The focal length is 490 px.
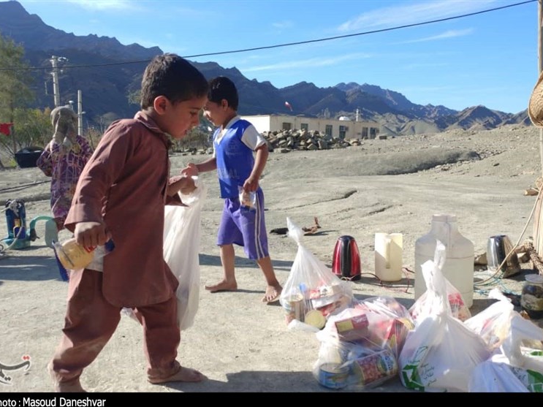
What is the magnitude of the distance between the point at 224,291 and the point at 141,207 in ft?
6.85

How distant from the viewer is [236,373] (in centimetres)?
274

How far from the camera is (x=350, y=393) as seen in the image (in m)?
2.44

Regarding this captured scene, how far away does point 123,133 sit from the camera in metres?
2.25

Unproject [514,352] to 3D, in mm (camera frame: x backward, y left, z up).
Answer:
(-2218, -1097, -672)

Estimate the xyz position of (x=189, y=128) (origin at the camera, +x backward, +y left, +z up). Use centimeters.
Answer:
(-261, 43, 40)

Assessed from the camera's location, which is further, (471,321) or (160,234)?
(471,321)

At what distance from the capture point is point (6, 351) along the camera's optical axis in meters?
3.05

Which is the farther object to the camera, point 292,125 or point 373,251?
point 292,125

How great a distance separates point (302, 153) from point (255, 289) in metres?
18.0

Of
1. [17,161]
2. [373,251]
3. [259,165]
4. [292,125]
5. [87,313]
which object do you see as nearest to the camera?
[87,313]

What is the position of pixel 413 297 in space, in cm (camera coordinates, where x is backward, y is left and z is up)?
(-413, -119, -78)

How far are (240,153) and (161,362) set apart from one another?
6.16ft

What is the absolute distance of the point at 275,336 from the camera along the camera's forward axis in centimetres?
327

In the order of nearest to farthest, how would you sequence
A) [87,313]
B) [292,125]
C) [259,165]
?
[87,313], [259,165], [292,125]

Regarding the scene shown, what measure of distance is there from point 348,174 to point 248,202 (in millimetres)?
12922

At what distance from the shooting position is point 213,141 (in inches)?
169

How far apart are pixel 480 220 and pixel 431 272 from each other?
4746 millimetres

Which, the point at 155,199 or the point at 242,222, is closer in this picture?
the point at 155,199

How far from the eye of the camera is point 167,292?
7.98 ft

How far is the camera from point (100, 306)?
228cm

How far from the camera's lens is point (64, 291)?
4.49 metres

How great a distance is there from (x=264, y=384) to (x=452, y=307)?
50.9 inches
